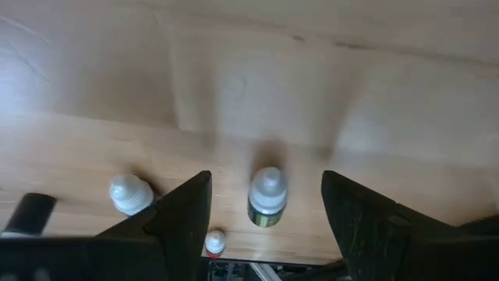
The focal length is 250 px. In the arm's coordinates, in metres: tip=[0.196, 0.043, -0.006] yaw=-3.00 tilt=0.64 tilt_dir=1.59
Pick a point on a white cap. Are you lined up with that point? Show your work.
White cap: at (130, 191)
Where the gripper would land if lowered vertically: (273, 183)
Offset right in the image ≈ -0.066 m
Offset up in the image ≈ -0.010 m
Image right, in the arm's axes = (cos(yaw), sin(yaw)) = (cos(-3.00), sin(-3.00)) = (-0.990, -0.141)
Image up, in the arm's axes = (-sin(yaw), cos(yaw)) = (0.141, -0.990)
Move = offset right × image right + offset up × image up = -0.066 × (-0.990, -0.141) + (-0.010) × (0.141, -0.990) = (0.064, 0.019) m
Goal = tip + move = (0.196, 0.043) + (0.064, 0.019) = (0.260, 0.062) m
Length of the move = √(0.064² + 0.019²) = 0.067 m
Lined up (within 0.02 m)? 0.067 ≥ 0.02, so no
